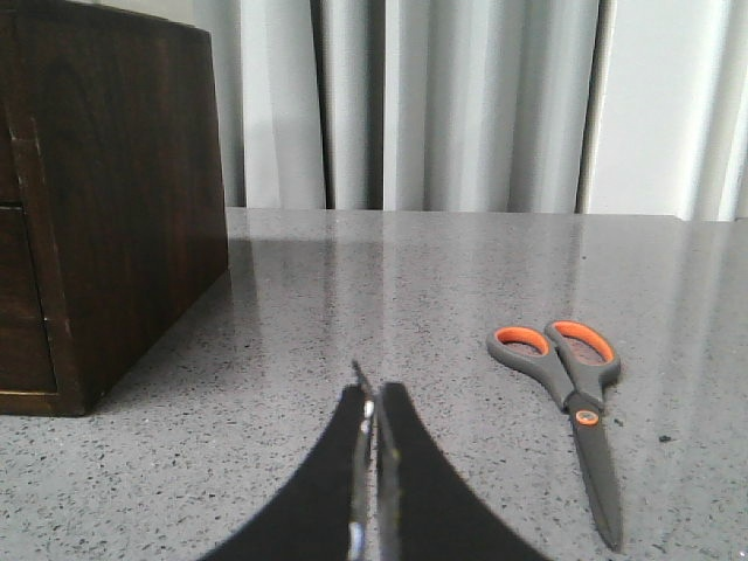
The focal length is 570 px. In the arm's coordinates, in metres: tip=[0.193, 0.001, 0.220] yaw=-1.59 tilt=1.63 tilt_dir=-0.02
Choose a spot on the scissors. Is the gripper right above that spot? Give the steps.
Scissors: at (567, 403)
Where the gripper would land: below the picture
Gap right in the picture: about 0.096 m
Gap up in the picture: about 0.170 m
Picture right, in the arm's axes = (cos(yaw), sin(yaw)) = (cos(-1.59), sin(-1.59)) = (-0.019, -1.000)
Picture up, in the arm's axes = (-sin(yaw), cos(yaw)) = (1.000, -0.019)
Move = gap right * picture right + gap up * picture up = 0.096 * (-0.019, -1.000) + 0.170 * (1.000, -0.019) = (0.168, -0.099) m
Target = tip + move = (0.193, 0.001) + (0.168, -0.099) = (0.361, -0.098) m
Length of the move = sqrt(0.168^2 + (-0.099)^2) = 0.195 m
Lined up (within 0.02 m)? 0.195 >= 0.02, so no
